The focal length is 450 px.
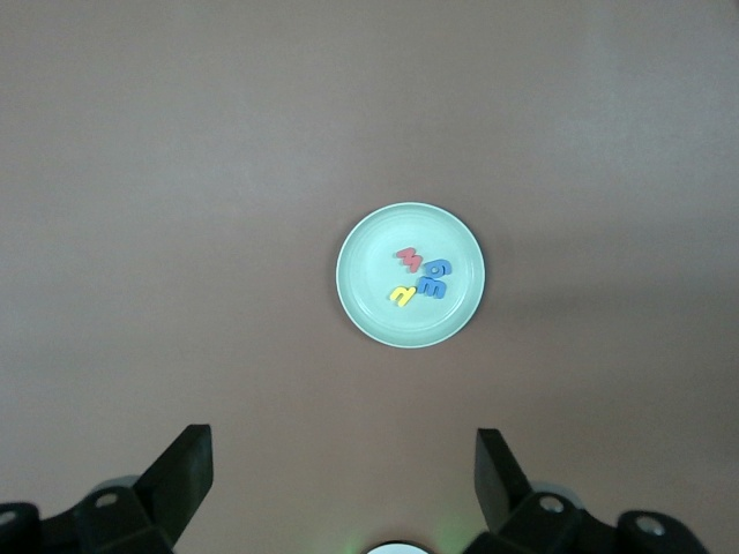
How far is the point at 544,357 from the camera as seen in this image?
64.5 cm

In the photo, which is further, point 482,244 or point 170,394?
point 170,394

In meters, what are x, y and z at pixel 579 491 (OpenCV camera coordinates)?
(0.317, 0.322, 0.684)

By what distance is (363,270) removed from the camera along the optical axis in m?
0.63

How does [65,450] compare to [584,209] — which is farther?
[65,450]

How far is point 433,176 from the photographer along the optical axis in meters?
0.60

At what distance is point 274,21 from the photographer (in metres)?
0.58

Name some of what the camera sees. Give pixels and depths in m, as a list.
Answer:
- green plate (374, 277): 0.628 m

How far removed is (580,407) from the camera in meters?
0.66

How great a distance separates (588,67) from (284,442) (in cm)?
67.8

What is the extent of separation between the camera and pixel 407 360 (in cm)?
65.5

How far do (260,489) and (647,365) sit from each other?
61.5 centimetres

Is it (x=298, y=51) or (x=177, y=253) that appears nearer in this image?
(x=298, y=51)

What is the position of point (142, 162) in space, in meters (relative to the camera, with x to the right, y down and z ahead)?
(-0.320, -0.167, 0.617)

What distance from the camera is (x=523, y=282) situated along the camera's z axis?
2.051 ft

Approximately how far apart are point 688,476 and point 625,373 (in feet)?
0.65

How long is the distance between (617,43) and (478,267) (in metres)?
0.33

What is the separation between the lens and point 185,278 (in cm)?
64.6
